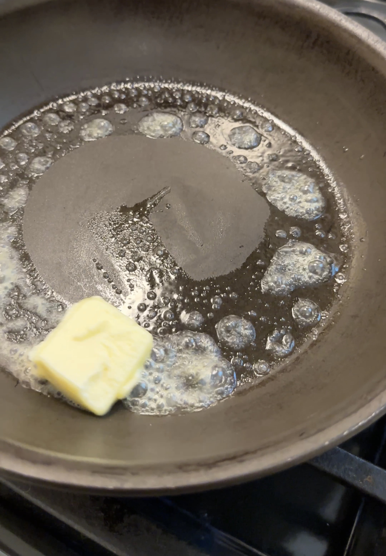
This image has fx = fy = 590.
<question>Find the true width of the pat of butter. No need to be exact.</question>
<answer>That'd be about 3 cm.</answer>
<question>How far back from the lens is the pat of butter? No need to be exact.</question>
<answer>Depth: 19 cm.</answer>
